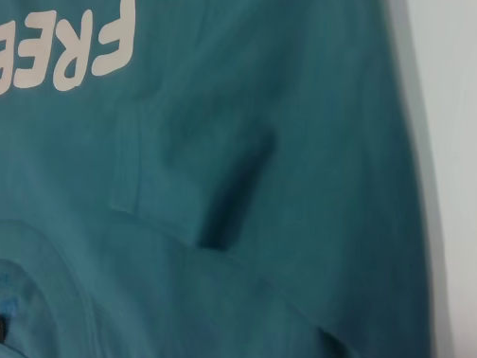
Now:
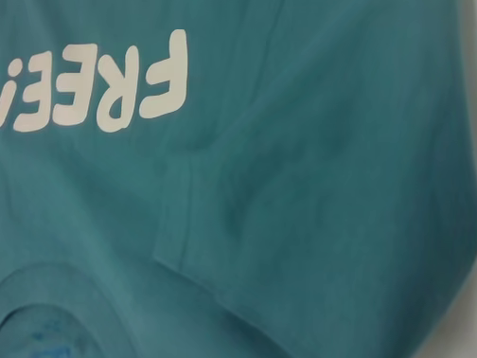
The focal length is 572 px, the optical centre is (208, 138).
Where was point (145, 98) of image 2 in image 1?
[97, 57]
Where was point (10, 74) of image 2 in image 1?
out of view
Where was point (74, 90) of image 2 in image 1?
[34, 54]
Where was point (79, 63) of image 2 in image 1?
[40, 30]
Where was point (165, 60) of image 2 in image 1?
[116, 20]
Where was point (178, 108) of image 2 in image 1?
[125, 64]
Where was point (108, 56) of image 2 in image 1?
[65, 20]
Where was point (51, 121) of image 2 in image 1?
[12, 85]
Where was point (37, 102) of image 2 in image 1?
[1, 69]
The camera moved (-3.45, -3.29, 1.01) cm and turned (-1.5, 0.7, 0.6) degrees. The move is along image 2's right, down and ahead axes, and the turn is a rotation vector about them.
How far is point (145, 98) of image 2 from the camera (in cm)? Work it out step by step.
In image 1: (97, 57)
Lens distortion: small
With the camera's turn undone = (97, 57) rotated by (1.5, -0.7, -0.6) degrees = (88, 43)
Disparity in x = 88 - 145 = -57 px
Pixels from centre = 88 - 208 = -120 px
Depth = (focal length × move right - pixels from centre × move ahead) / disparity = (572 × (-3.45) - (-120) × 1.01) / (-57) = (-1973.4 - (-121.2)) / (-57) = -1852.2 / (-57) = 32.5 cm
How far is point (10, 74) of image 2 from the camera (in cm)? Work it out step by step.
In image 1: out of view, so can't triangulate
Estimated depth ≈ 41.8 cm
